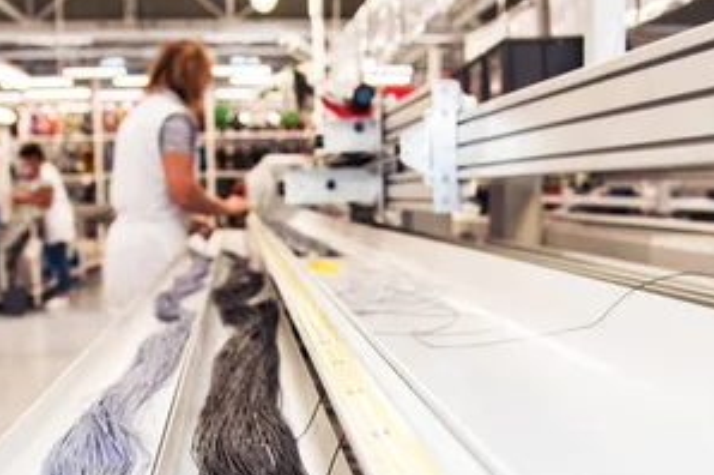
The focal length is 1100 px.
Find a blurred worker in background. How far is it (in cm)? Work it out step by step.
Position in the image: (161, 176)
Edge pixels: (130, 303), (188, 41)
Apparent size = √((188 − 130)² + (303 − 41)²) = 268 px
Physical size ≈ 84.8 cm
Depth = focal length × physical size / apparent size = 1100 × 84.8 / 268 = 348.1 cm
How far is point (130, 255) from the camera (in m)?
3.591
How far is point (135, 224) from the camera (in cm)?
359.5
